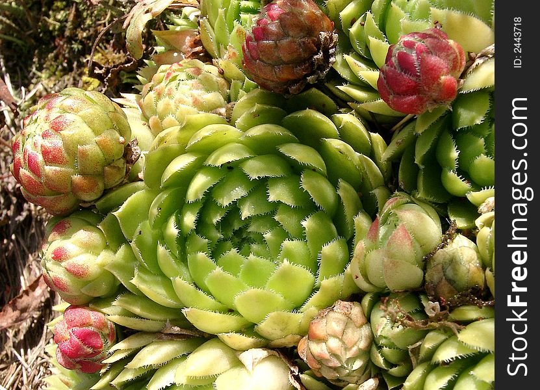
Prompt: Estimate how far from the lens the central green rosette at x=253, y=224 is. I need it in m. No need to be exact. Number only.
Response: 0.15

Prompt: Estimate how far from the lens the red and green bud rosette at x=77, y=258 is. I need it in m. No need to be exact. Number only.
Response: 0.16

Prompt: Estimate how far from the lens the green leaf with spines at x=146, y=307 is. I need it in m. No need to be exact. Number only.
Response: 0.16

